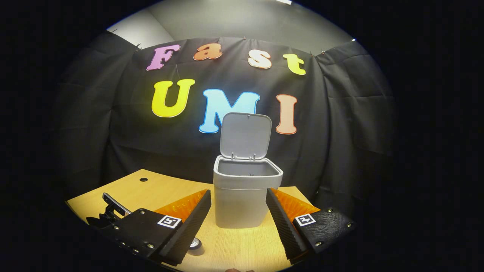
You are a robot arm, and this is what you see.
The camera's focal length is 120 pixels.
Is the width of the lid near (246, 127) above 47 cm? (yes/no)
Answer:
no
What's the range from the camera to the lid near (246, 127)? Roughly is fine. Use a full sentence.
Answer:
The distance from the camera to the lid near (246, 127) is 44 cm.
